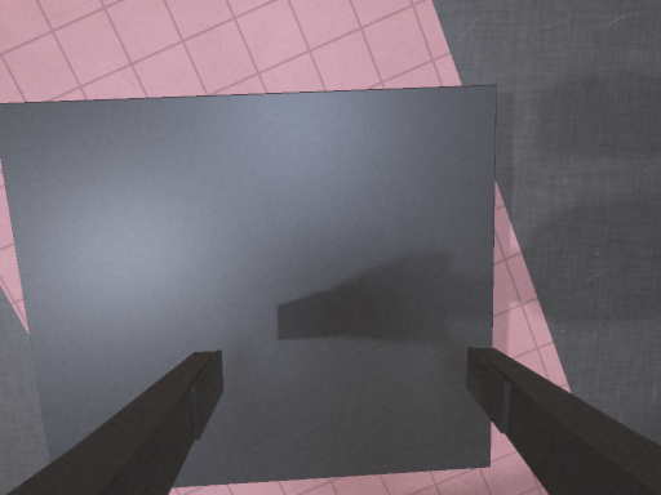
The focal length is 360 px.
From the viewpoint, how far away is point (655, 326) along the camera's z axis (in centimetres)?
24.3

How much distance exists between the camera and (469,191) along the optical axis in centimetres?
17.8

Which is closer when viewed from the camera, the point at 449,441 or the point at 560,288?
the point at 449,441

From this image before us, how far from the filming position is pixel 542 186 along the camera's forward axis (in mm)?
228

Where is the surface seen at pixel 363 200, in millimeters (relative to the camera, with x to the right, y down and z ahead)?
(16, -23, 177)

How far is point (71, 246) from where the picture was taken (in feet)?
0.576

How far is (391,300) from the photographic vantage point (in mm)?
184

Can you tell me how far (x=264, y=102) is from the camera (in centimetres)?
17.0

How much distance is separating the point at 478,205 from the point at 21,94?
0.267 m

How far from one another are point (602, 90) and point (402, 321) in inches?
7.57

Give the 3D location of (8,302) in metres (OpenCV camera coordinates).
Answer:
(-0.205, 0.035, 0.227)

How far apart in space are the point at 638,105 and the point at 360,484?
0.309 m

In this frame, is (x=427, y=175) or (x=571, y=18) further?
(x=571, y=18)

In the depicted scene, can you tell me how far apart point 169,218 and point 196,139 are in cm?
4.0

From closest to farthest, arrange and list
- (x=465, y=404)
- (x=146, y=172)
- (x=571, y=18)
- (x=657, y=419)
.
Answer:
(x=146, y=172) < (x=465, y=404) < (x=571, y=18) < (x=657, y=419)

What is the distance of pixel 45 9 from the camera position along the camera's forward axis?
0.671 ft

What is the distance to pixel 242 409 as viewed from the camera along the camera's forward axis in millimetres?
190

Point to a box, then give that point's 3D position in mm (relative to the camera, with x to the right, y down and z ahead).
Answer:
(264, 270), at (-34, 11, 180)
